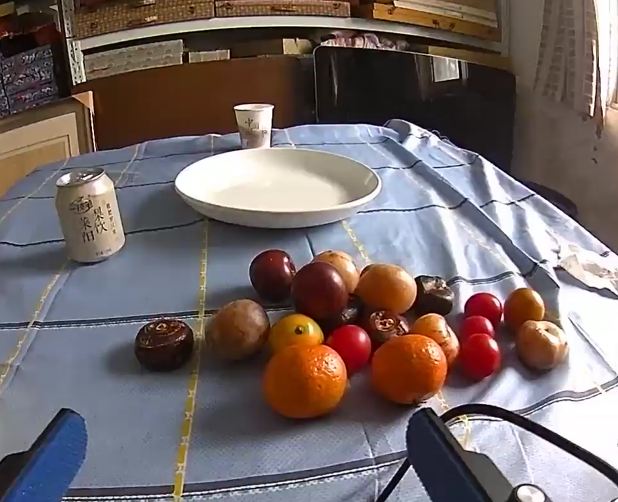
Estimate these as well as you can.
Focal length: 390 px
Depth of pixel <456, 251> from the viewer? 41.1 centimeters.
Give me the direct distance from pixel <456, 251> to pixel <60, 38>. 167.0 centimeters.
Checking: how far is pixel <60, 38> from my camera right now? 122.0 centimeters.
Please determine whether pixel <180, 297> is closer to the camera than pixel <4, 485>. No.
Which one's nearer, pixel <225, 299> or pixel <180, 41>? Pixel <225, 299>.
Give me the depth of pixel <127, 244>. 40.7 centimeters.
